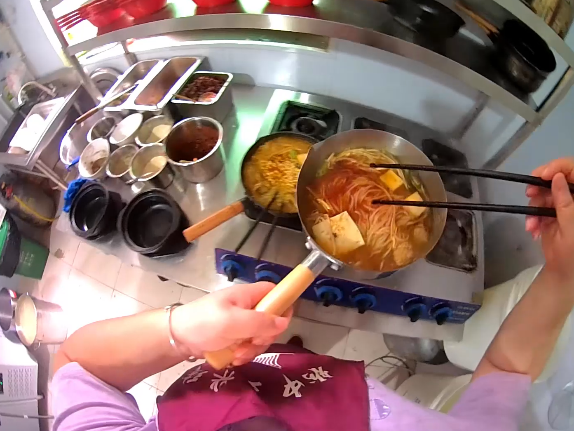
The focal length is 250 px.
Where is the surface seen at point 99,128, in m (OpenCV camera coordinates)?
(-0.764, -0.368, 0.786)

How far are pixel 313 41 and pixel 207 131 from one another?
1.662 ft

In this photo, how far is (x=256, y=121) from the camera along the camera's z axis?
3.451 feet

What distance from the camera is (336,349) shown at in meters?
1.288

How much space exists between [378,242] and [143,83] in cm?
101.5

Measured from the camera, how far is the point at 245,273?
570 millimetres

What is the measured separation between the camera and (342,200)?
316 mm

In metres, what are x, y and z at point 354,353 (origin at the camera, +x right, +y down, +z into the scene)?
(0.387, 0.775, 1.249)

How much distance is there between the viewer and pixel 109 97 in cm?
79.2

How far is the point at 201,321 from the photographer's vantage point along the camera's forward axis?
0.615ft

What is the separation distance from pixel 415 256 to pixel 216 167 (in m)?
0.662

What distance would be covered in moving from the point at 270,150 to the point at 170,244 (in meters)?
0.358

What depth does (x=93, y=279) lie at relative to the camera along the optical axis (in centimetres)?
144.0

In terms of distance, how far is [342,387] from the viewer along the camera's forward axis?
22.8 centimetres

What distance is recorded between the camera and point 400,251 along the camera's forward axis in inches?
10.88

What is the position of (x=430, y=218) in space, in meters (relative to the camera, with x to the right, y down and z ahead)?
(0.184, 0.002, 0.289)

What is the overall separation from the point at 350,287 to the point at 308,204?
31.2 cm
